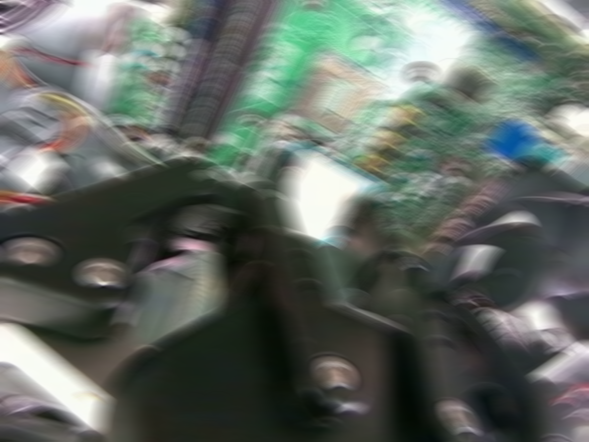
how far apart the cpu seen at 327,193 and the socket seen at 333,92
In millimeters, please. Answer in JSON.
{"result_mm": 95}
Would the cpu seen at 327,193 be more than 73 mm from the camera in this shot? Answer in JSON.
{"result": true}
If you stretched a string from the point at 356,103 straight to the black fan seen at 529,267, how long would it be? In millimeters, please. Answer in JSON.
{"result_mm": 129}
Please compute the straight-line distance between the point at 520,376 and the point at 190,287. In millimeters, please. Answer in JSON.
{"result_mm": 253}
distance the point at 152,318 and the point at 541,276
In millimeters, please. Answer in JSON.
{"result_mm": 260}
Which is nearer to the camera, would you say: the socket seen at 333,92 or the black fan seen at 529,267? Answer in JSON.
{"result": "black fan"}
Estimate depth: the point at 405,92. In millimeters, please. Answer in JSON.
{"result_mm": 221}
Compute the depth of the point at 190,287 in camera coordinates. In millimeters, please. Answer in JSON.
{"result_mm": 302}
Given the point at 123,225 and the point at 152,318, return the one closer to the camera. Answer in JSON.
{"result": "point at 123,225"}
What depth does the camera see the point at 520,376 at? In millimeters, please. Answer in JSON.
{"result_mm": 96}
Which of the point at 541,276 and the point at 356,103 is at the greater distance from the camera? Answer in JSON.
{"result": "point at 356,103"}
